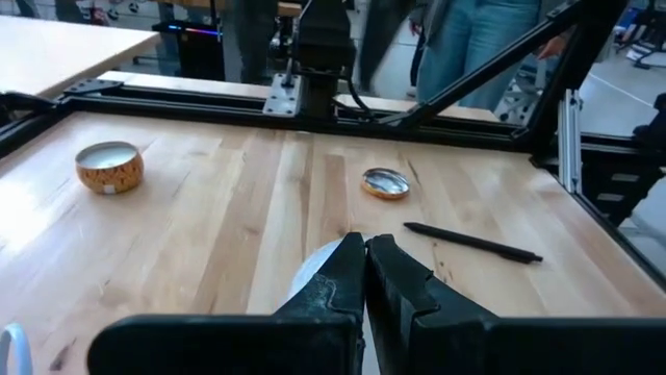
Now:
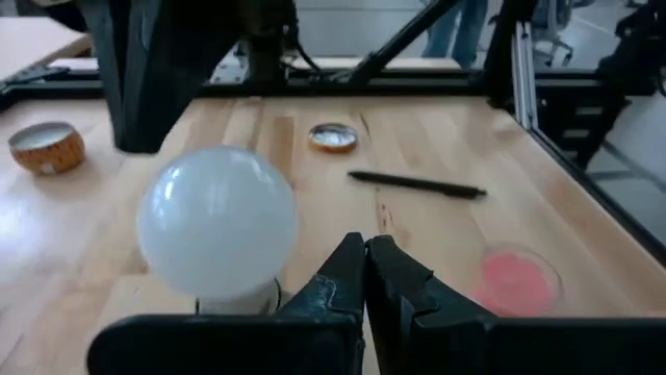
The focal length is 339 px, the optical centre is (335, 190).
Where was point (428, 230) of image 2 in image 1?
[489, 294]
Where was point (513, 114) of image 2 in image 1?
[556, 175]
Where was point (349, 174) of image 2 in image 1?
[404, 224]
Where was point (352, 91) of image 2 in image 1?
[399, 135]
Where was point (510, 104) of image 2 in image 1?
[553, 165]
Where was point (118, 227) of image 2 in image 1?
[180, 259]
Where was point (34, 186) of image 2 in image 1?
[94, 207]
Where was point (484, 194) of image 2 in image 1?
[540, 260]
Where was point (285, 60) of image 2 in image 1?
[337, 99]
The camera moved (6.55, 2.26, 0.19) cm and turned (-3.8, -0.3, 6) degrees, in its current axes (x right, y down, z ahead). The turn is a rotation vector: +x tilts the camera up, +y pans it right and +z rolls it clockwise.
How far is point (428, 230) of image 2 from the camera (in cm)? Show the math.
Match in image 1: (489, 294)
Lens distortion: small
With the camera's turn undone = (489, 294) rotated by (3.8, 0.3, -6) degrees = (497, 254)
Disparity in x = 497 - 428 = 69 px
Pixels from centre = 497 - 335 = 162 px
Depth = (focal length * move right - pixels from centre * move ahead) / disparity = (339 * 6.55 - 162 * 0.19) / 69 = (2220.45 - 30.78) / 69 = 2189.67 / 69 = 31.7 cm
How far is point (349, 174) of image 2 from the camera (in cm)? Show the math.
Match in image 1: (404, 224)
Lens distortion: small
With the camera's turn undone = (404, 224) rotated by (3.8, 0.3, -6) degrees = (408, 194)
Disparity in x = 408 - 349 = 59 px
Pixels from centre = 408 - 335 = 73 px
Depth = (focal length * move right - pixels from centre * move ahead) / disparity = (339 * 6.55 - 73 * 0.19) / 59 = (2220.45 - 13.87) / 59 = 2206.58 / 59 = 37.4 cm
